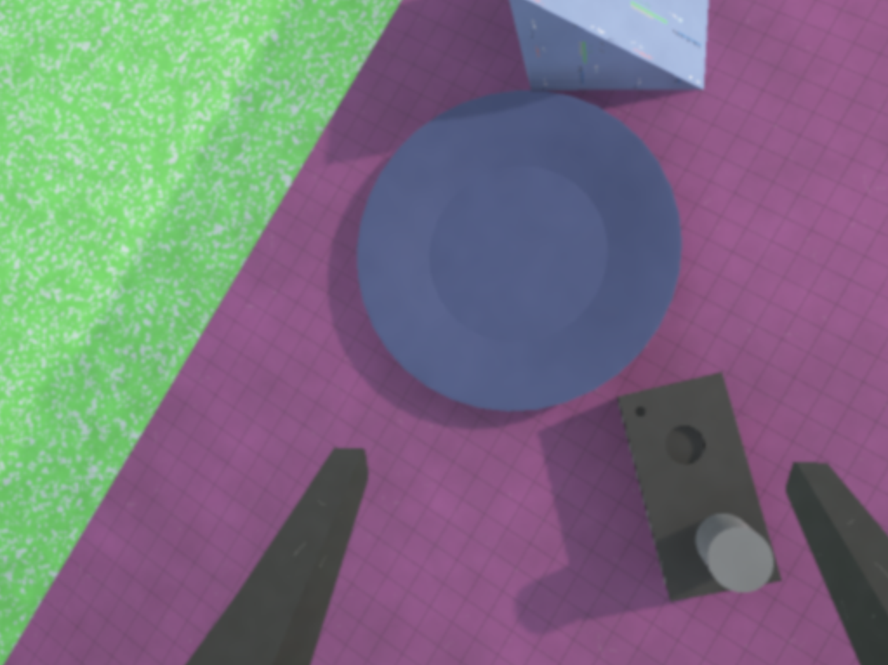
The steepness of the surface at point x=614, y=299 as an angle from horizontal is 21°.
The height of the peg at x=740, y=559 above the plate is 1.7 inches.
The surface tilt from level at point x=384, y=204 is 24°.
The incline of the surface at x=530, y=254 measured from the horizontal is 0°.
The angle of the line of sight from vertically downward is 17°.
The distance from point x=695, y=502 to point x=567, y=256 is 7.1 inches.
